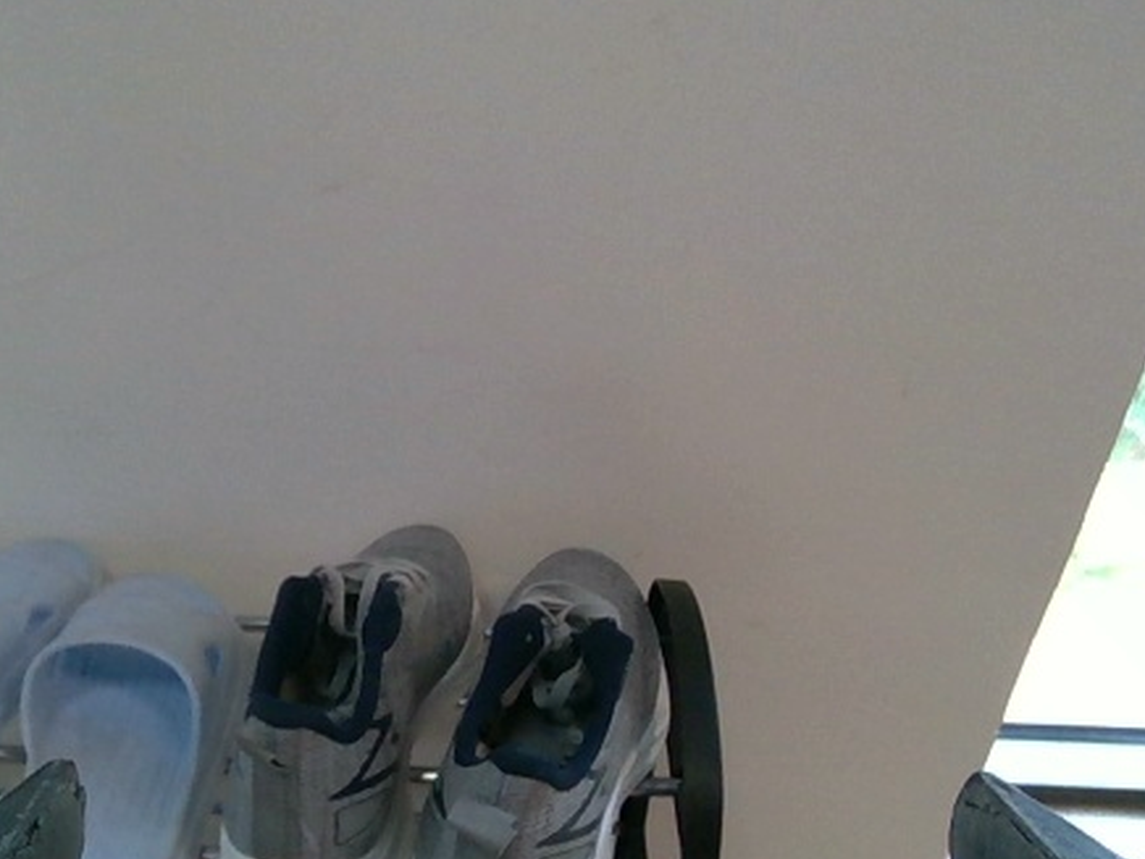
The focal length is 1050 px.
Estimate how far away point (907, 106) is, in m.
0.49
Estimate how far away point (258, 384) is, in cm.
58.7
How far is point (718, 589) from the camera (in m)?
0.63
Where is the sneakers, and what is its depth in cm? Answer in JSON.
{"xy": [342, 739], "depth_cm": 41.9}
